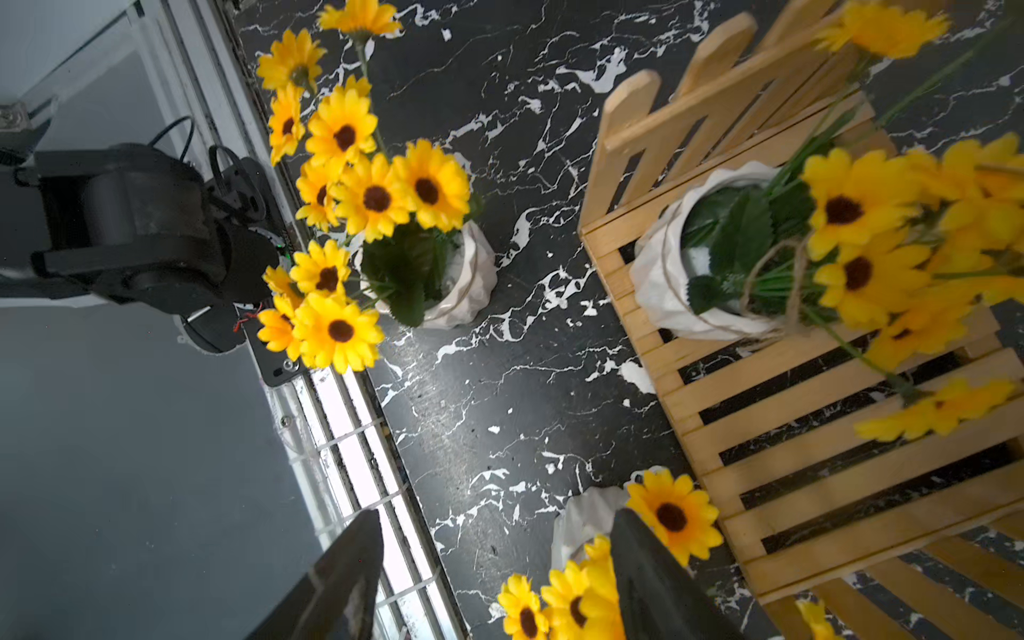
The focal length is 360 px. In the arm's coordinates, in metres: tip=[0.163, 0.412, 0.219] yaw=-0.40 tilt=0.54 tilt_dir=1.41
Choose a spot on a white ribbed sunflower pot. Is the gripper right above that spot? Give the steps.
White ribbed sunflower pot: pixel (659, 276)
Spot straight below the gripper: (534, 405)
Gap right in the image ≈ 0.076 m
Gap up in the image ≈ 0.083 m
Image right, in the arm's axes = (cos(yaw), sin(yaw)) = (cos(-0.40), sin(-0.40)) = (0.921, -0.389)
Image up, in the arm's axes = (-sin(yaw), cos(yaw)) = (0.389, 0.921)
Move = gap right * image right + gap up * image up = 0.076 * (0.921, -0.389) + 0.083 * (0.389, 0.921) = (0.102, 0.047) m
Target = tip + move = (0.163, 0.412) + (0.102, 0.047) = (0.265, 0.459) m
Length of the move = sqrt(0.102^2 + 0.047^2) = 0.112 m
Lined up (within 0.02 m)? 0.112 >= 0.02, so no
